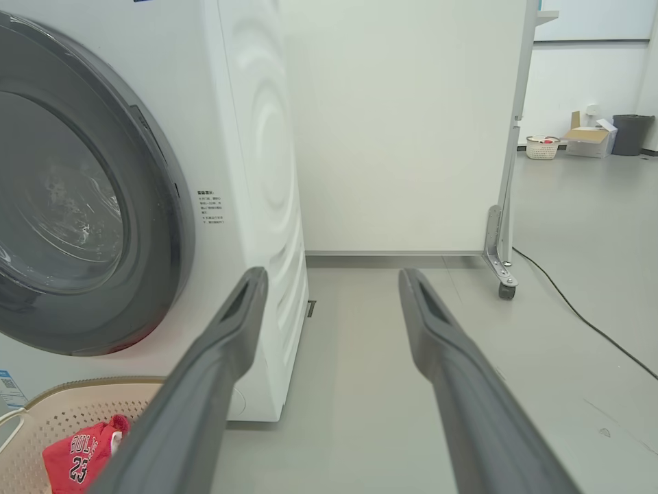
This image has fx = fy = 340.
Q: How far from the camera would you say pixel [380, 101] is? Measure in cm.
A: From the viewpoint of this photo, pixel [380, 101] is 77.1 cm away.
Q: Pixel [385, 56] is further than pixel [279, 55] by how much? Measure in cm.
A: Seen from the camera, pixel [385, 56] lies further off than pixel [279, 55] by about 16.8 cm.
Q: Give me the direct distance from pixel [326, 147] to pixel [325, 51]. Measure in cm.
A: Taking depth into account, pixel [326, 147] and pixel [325, 51] are 21.2 cm apart.
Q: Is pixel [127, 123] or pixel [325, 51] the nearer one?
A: Pixel [127, 123] and pixel [325, 51] differ in depth, and the closer of them is pixel [127, 123].
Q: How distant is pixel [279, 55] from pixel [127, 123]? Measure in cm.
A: Between pixel [127, 123] and pixel [279, 55], the distance is 32.2 cm.
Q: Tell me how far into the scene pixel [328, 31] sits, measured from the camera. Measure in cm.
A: Pixel [328, 31] has a depth from the camera of 73.2 cm.
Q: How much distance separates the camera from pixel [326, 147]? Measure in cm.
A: The camera is separated from pixel [326, 147] by 84.2 cm.
